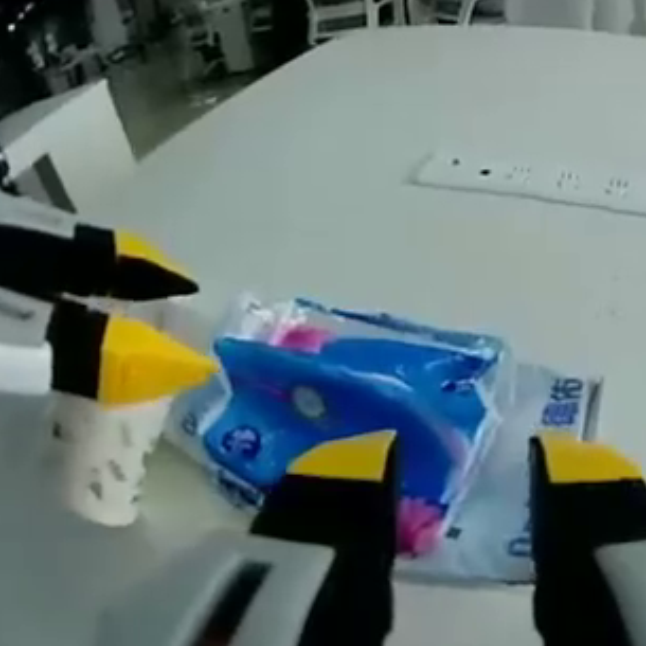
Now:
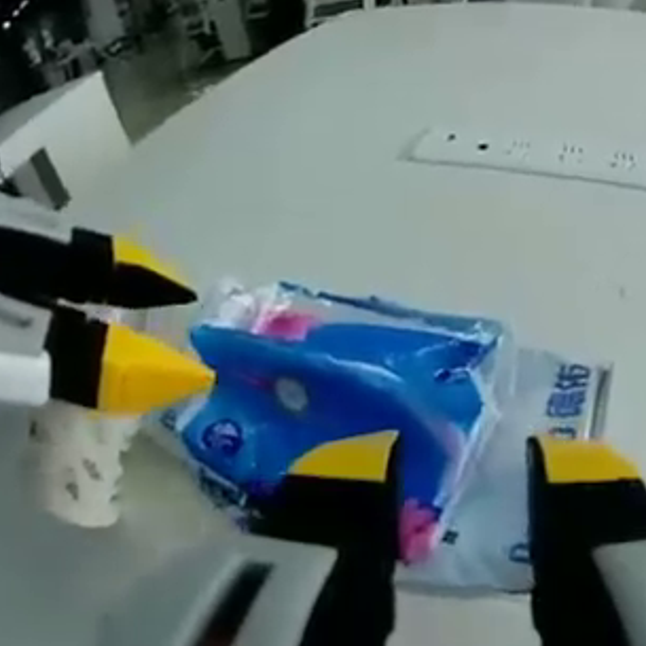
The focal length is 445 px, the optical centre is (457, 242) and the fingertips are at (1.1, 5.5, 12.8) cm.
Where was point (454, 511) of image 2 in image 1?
[459, 509]
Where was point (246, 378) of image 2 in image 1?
[268, 388]
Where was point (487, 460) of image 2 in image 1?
[490, 463]
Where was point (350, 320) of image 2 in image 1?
[363, 335]
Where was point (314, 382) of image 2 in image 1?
[331, 391]
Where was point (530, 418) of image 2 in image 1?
[528, 425]
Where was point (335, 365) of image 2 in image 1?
[350, 375]
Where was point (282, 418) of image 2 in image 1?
[300, 424]
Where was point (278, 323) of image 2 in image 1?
[294, 336]
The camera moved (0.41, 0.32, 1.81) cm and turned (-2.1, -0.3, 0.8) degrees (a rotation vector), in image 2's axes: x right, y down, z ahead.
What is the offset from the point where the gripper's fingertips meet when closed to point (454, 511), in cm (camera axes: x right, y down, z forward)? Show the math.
In image 1: (459, 509)
Lens distortion: too large to triangulate
Depth by eye ≈ 14.7 cm
Right of the camera ≈ -0.1 cm
Down from the camera ≈ 10.2 cm
Offset = (right, down, depth) - fingertips = (-0.1, 10.2, 14.7) - (1.1, 5.5, 12.8) = (-1.2, 4.7, 1.9) cm
Would closing now pinch that exact spot? no
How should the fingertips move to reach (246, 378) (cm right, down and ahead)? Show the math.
In image 1: (268, 388)
Lens distortion: too large to triangulate
Depth by eye ≈ 17.4 cm
Right of the camera ≈ -9.3 cm
Down from the camera ≈ 6.0 cm
Offset = (right, down, depth) - fingertips = (-9.3, 6.0, 17.4) - (1.1, 5.5, 12.8) = (-10.4, 0.5, 4.6) cm
Would closing now pinch that exact spot? no
